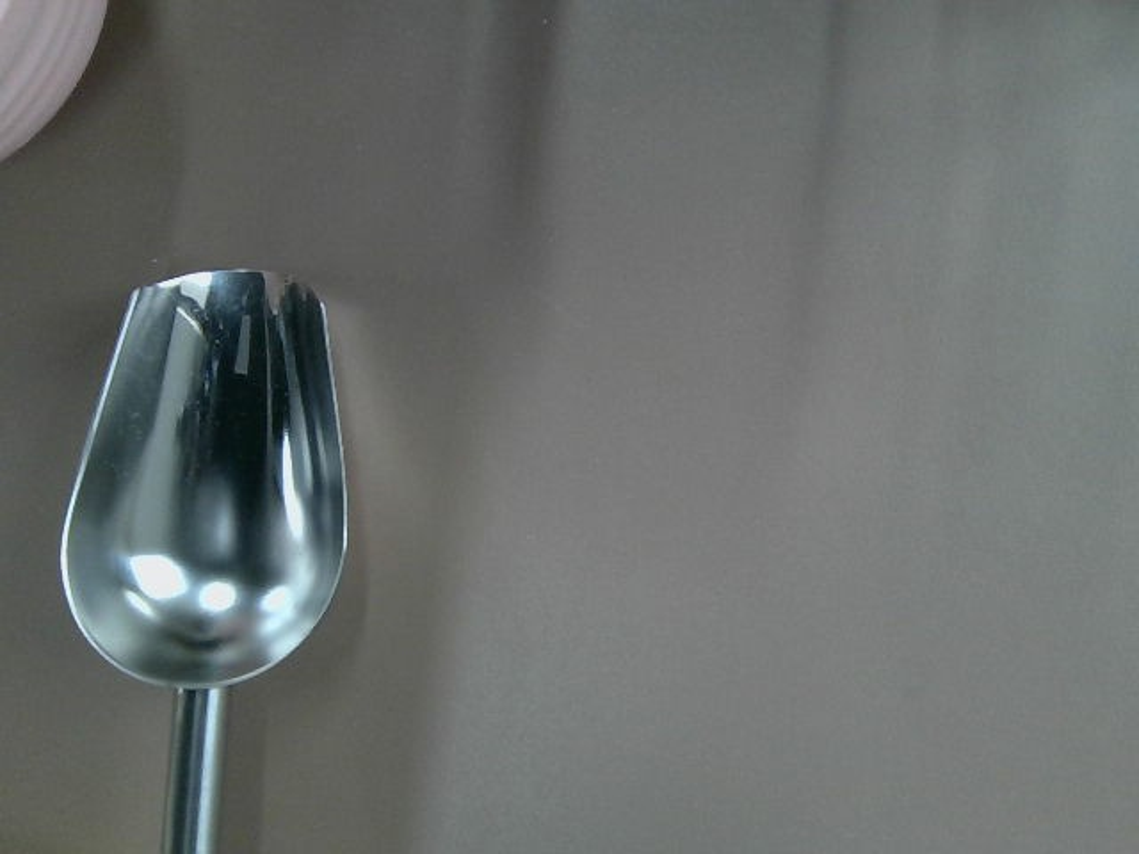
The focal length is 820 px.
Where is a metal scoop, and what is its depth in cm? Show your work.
Pixel: (203, 532)
Opposite edges: (67, 523), (332, 592)
Size in the image = √((332 − 67)² + (592 − 523)²) = 274 px
Real size ≈ 9.2 cm
Distance = focal length × real size ÷ size in the image = 820 × 9.2 ÷ 274 = 27.5 cm
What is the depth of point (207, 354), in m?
0.29
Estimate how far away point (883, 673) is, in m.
0.31
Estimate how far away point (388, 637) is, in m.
0.32
